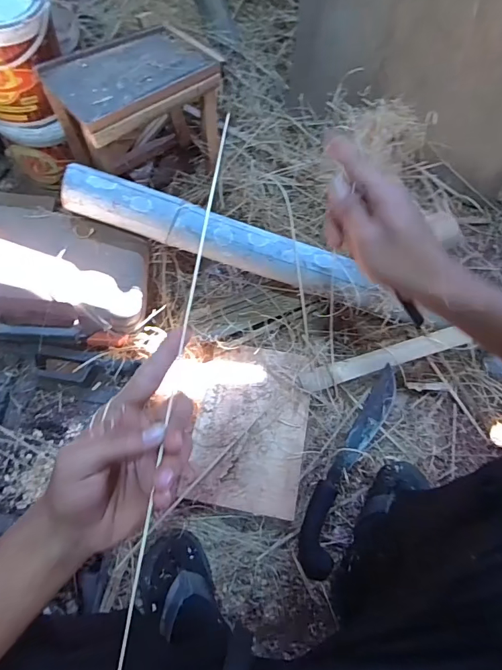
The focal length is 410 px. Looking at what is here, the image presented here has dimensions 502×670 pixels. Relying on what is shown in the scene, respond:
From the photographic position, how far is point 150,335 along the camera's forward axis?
0.748 metres

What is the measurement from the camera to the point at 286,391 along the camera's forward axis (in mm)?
742

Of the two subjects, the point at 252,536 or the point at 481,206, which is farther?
the point at 481,206

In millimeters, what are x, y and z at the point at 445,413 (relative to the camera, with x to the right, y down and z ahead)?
(370, 148, 785)

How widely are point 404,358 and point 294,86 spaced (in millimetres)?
612

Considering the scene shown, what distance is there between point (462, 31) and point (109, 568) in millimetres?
1108

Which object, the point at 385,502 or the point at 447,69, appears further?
the point at 447,69

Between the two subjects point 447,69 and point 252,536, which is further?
point 447,69

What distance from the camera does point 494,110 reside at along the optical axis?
0.829 metres

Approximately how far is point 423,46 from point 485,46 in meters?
0.115

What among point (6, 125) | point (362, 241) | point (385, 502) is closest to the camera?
point (362, 241)

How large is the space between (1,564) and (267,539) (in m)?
0.480

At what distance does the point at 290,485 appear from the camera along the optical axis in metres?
0.680

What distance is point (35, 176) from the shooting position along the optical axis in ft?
2.819

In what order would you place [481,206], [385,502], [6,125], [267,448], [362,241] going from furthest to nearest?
[481,206]
[6,125]
[267,448]
[385,502]
[362,241]

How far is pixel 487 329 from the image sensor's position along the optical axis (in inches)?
12.79

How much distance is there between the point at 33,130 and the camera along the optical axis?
0.795 metres

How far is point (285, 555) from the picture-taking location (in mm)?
659

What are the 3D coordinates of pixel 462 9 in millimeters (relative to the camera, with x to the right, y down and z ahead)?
(382, -588, 747)

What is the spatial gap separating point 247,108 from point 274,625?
0.970 metres

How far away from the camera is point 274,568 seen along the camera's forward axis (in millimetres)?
655

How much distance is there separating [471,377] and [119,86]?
2.689ft

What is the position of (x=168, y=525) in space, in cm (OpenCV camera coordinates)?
(-13.4, 30.9, 66.9)
